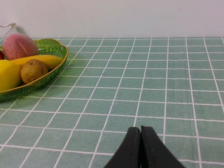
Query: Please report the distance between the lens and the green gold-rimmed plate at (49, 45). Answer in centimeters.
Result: That's 55.7 centimeters.
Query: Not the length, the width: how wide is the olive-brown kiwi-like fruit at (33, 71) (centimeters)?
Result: I'd put it at 5.2 centimeters.
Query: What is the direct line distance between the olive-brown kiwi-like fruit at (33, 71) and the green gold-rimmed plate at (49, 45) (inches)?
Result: 6.3 inches
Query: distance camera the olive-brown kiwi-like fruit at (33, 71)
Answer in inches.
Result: Around 16.5 inches.
